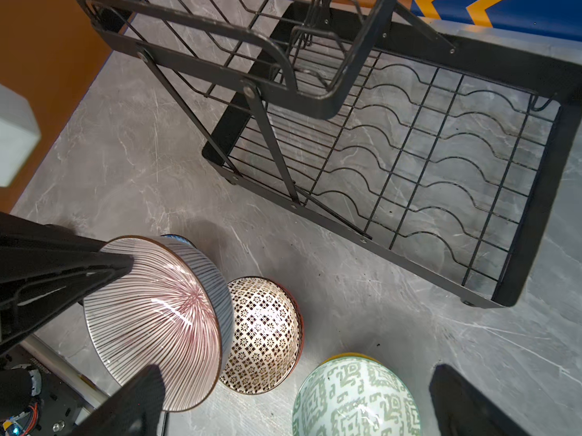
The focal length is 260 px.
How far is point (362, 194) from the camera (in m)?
0.38
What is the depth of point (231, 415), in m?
0.34
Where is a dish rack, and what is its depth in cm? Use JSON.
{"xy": [402, 131], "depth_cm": 39.2}
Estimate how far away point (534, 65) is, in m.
0.33
